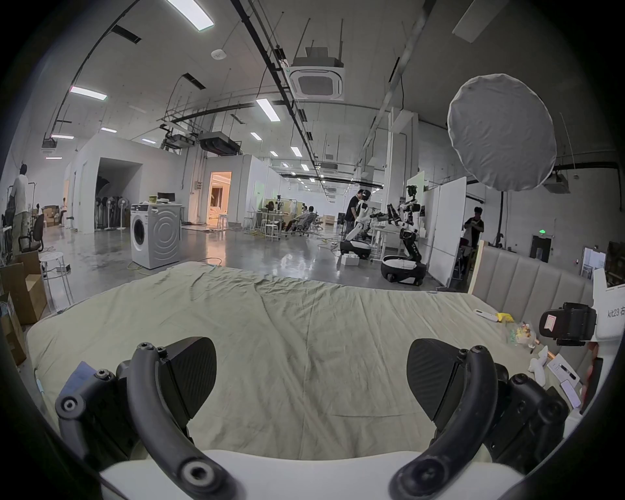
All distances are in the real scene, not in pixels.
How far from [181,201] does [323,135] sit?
633.2 centimetres

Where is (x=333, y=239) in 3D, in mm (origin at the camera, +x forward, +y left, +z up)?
(6108, -700, 368)

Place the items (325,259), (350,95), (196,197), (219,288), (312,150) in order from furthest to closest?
(312,150) → (196,197) → (350,95) → (325,259) → (219,288)

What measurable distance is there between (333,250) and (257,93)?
481.6cm

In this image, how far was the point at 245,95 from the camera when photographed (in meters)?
3.78

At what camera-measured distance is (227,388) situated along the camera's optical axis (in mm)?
296

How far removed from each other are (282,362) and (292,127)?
752.5cm

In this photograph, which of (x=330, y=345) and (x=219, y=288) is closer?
(x=330, y=345)

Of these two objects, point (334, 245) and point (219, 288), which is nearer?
point (219, 288)

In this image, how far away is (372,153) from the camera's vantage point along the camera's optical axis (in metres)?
6.45

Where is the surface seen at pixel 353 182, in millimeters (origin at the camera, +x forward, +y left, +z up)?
(7107, -1639, 2769)

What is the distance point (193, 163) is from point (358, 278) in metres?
7.28

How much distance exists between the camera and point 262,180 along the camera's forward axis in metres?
7.30

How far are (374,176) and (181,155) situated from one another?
8094 millimetres

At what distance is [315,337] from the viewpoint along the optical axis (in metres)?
0.54

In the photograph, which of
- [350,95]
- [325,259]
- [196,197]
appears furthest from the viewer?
[196,197]

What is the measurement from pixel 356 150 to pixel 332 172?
1.48 m

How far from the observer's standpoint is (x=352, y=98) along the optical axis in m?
4.61

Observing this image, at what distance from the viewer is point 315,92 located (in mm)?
2670

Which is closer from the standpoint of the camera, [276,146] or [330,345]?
[330,345]

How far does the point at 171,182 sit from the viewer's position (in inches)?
219.88

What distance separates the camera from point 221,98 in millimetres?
3921

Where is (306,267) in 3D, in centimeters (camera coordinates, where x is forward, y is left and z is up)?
(318.7, 10.7, -28.1)
